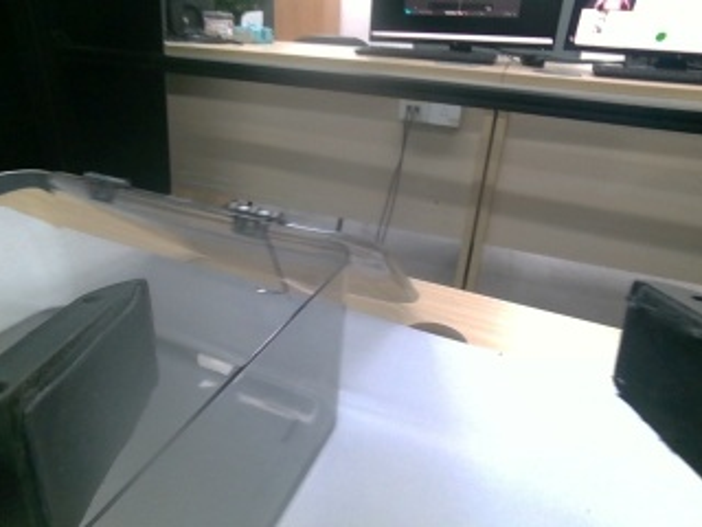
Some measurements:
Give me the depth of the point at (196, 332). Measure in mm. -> 302 mm.
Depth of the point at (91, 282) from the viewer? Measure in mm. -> 322 mm.
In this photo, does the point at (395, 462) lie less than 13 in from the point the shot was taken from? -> Yes.
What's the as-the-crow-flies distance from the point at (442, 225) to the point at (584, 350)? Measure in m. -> 1.141 m.
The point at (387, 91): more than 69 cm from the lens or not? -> Yes.
